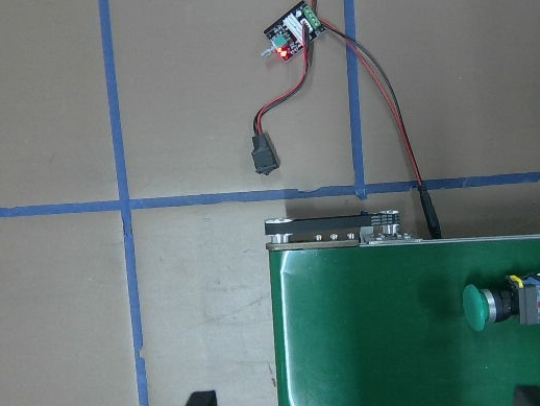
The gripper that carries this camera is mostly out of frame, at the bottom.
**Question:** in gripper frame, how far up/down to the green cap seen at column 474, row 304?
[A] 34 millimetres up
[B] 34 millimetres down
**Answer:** [B] 34 millimetres down

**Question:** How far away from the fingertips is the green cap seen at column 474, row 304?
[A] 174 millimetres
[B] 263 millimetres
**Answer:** [B] 263 millimetres

